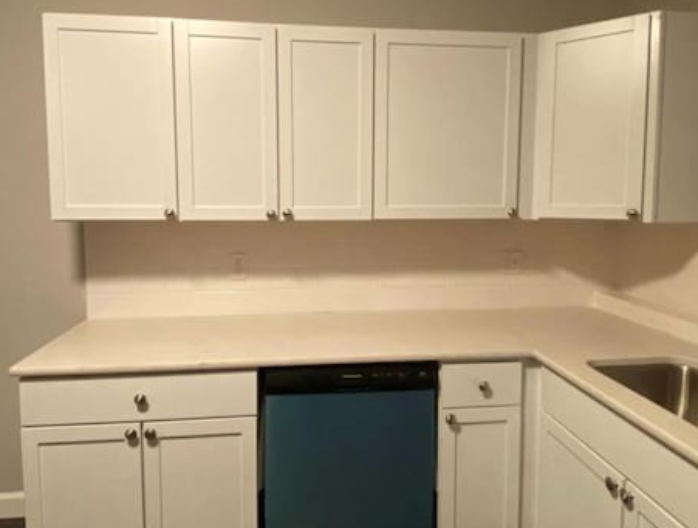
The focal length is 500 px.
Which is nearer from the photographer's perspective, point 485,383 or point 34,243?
point 485,383

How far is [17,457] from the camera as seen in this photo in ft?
7.45

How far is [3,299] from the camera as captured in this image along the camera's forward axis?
2186 mm

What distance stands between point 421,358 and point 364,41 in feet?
4.03

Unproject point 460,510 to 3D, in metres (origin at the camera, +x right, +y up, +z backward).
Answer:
(0.41, -0.89, -1.88)

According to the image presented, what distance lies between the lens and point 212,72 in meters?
1.87

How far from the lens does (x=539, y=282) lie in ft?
8.23

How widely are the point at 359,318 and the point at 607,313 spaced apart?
1.18m

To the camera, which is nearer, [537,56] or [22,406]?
[22,406]

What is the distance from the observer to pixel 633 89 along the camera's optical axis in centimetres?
181

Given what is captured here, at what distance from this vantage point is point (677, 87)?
1.78 metres

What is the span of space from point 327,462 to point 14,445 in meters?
1.49

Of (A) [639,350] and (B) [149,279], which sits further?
(B) [149,279]

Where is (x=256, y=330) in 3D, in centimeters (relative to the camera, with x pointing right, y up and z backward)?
(-38, -27, -206)

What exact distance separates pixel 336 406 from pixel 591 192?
1.27 meters

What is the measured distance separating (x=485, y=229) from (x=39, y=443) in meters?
1.99

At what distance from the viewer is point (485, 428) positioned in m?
1.86

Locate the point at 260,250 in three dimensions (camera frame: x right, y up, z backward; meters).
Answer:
(-0.40, 0.07, -2.30)

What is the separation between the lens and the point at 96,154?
6.12 ft

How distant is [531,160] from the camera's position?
82.7 inches

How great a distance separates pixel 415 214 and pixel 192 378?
1060mm
